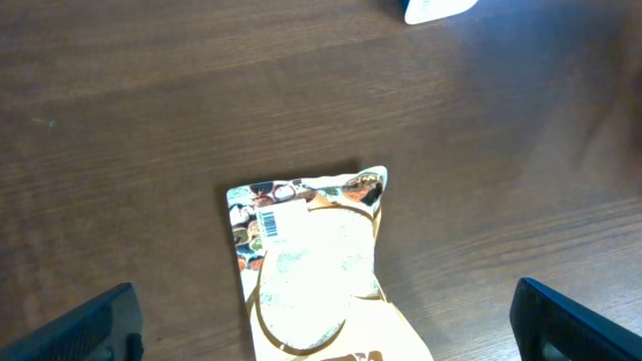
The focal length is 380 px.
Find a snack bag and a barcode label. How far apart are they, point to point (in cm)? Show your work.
Snack bag: at (331, 330), depth ≈ 34.1 cm
Barcode label: at (283, 216), depth ≈ 35.8 cm
Gap across the image ≈ 11.2 cm
Depth gap = 35.8 − 34.1 = 1.7 cm
Total distance = √(gap across the image² + depth gap²) = √(11.2² + 1.7²) = 11.3 cm
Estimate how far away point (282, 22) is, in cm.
40.5
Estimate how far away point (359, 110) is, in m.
0.398
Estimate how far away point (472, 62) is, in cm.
42.2
